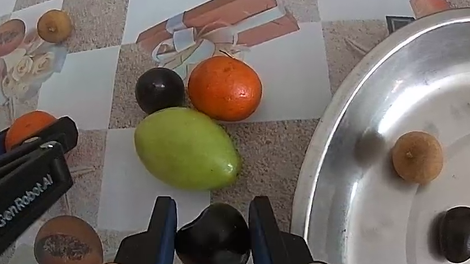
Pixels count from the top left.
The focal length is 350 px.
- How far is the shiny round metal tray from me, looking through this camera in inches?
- about 6.3 inches
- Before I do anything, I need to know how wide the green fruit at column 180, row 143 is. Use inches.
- about 1.4 inches
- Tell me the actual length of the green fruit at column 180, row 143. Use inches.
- about 2.0 inches
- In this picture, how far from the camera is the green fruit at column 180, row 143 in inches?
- about 6.1 inches
